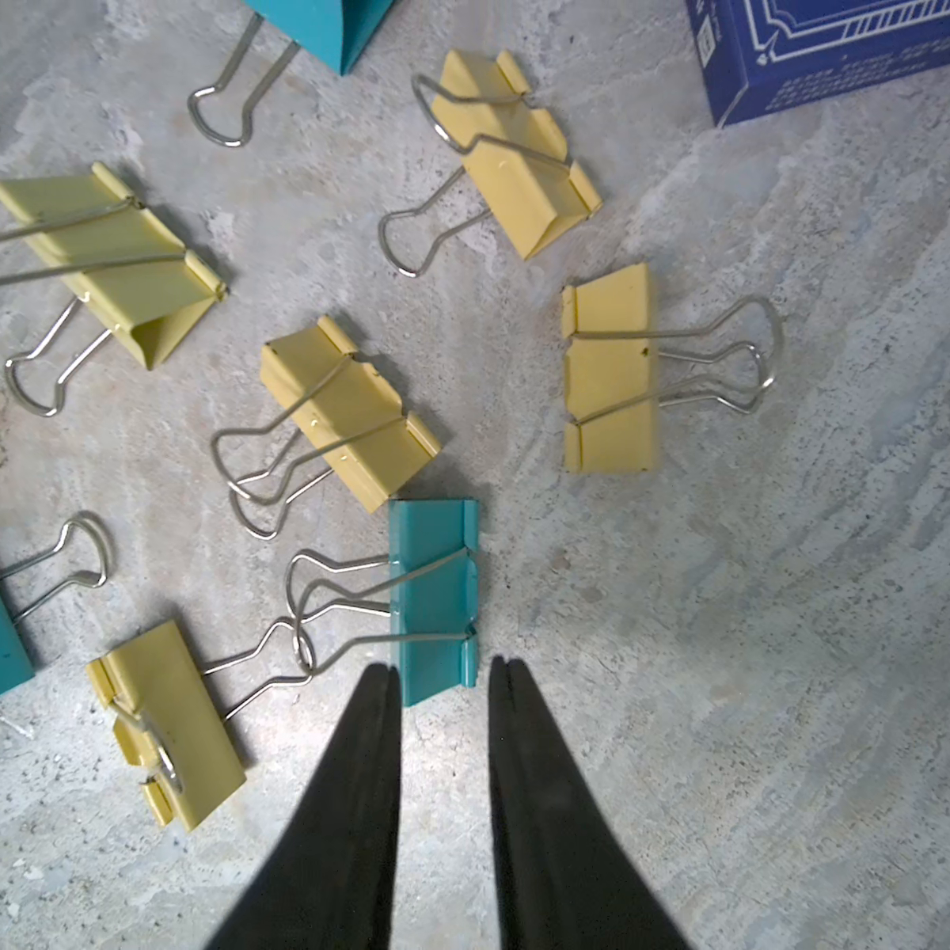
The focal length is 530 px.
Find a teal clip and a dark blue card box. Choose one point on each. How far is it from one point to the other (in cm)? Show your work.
Teal clip: at (433, 602), depth ≈ 15.3 cm
Dark blue card box: at (856, 50), depth ≈ 14.6 cm
Offset in the image plane ≈ 18.4 cm
Depth offset = 15.3 − 14.6 = 0.7 cm
Total distance = √(offset in the image plane² + depth offset²) = √(18.4² + 0.7²) = 18.4 cm
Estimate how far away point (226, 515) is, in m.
0.163
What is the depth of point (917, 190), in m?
0.165
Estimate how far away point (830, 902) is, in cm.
15.4
